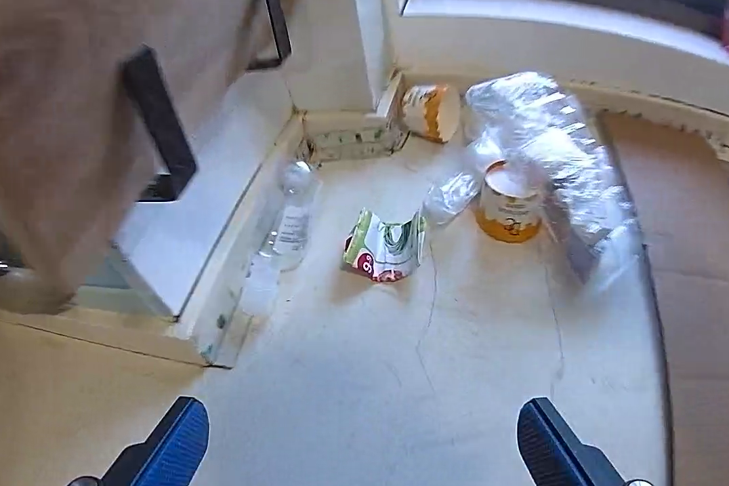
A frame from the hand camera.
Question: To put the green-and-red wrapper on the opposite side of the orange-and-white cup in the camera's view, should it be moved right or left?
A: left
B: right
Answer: B

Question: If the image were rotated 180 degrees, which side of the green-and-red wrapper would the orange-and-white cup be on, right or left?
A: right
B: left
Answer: B

